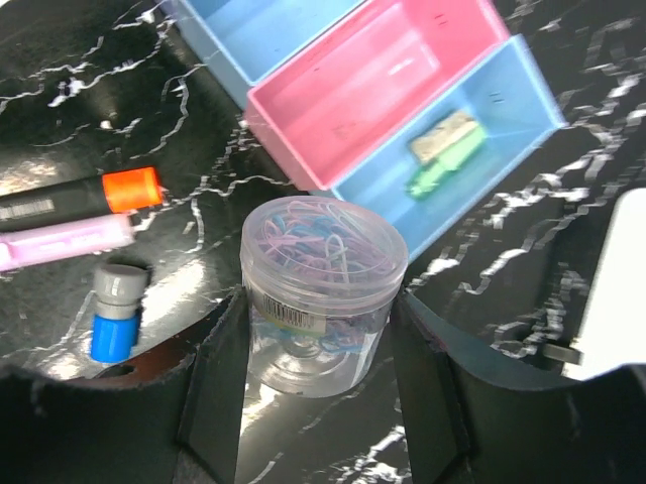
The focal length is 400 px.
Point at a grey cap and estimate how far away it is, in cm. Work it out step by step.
Position in the image: (119, 284)
Opposite edges: (121, 265), (121, 319)
Apparent size = 319 - 265 = 54 px
True size ≈ 3.6 cm
Depth = focal length · true size / apparent size = 400 · 3.6 / 54 = 26.7 cm
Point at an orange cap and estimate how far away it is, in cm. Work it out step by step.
Position in the image: (133, 189)
Opposite edges: (105, 195), (157, 184)
Apparent size = √((157 - 105)² + (195 - 184)²) = 53 px
True size ≈ 3.5 cm
Depth = focal length · true size / apparent size = 400 · 3.5 / 53 = 26.4 cm
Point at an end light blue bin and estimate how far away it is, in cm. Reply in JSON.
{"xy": [243, 37], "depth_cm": 29.2}
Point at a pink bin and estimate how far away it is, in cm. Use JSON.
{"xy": [344, 95], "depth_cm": 31.5}
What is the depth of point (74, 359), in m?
0.29
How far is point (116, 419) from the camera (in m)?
0.05
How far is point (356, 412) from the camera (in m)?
0.35
